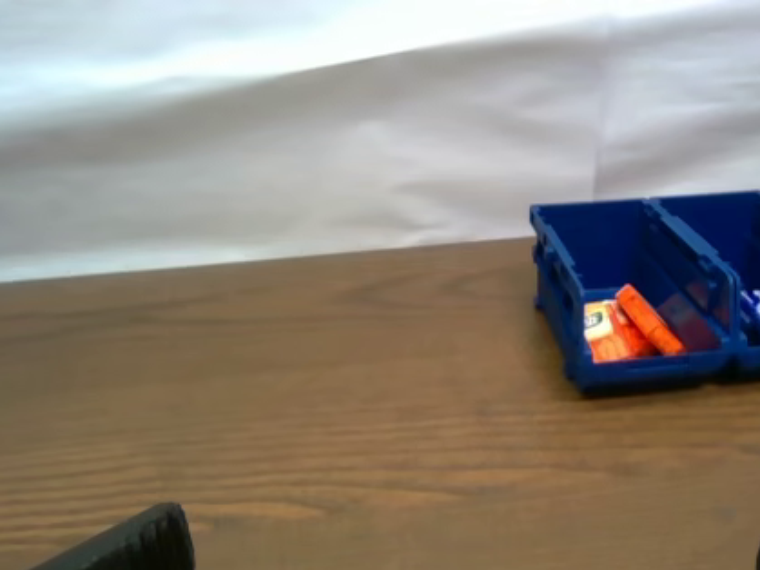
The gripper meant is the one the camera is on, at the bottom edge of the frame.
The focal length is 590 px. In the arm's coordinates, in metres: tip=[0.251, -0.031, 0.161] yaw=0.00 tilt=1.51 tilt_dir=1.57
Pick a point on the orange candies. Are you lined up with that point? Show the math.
Orange candies: at (643, 322)
Spot straight below the gripper: below the picture
Error right in the picture ≈ 0.103 m
Error up in the picture ≈ 0.294 m
Picture right, in the arm's axes = (cos(yaw), sin(yaw)) = (cos(0.00), sin(0.00)) = (1.000, 0.000)
Picture up, in the arm's axes = (-sin(yaw), cos(yaw)) = (0.000, 1.000)
Move = error right × picture right + error up × picture up = 0.103 × (1.000, 0.000) + 0.294 × (0.000, 1.000) = (0.103, 0.294) m
Target = tip + move = (0.251, -0.031) + (0.103, 0.294) = (0.354, 0.263) m
Distance to move = √(0.103² + 0.294²) = 0.312 m
Lined up (within 0.02 m)? 0.312 ≥ 0.02, so no
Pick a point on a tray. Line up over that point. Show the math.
Tray: at (570, 318)
Spot straight below the gripper: below the picture
Error right in the picture ≈ 0.052 m
Error up in the picture ≈ 0.284 m
Picture right, in the arm's axes = (cos(yaw), sin(yaw)) = (cos(0.00), sin(0.00)) = (1.000, 0.000)
Picture up, in the arm's axes = (-sin(yaw), cos(yaw)) = (0.000, 1.000)
Move = error right × picture right + error up × picture up = 0.052 × (1.000, 0.000) + 0.284 × (0.000, 1.000) = (0.052, 0.284) m
Target = tip + move = (0.251, -0.031) + (0.052, 0.284) = (0.303, 0.253) m
Distance to move = √(0.052² + 0.284²) = 0.289 m
Lined up before moving (within 0.02 m)? 0.289 ≥ 0.02, so no
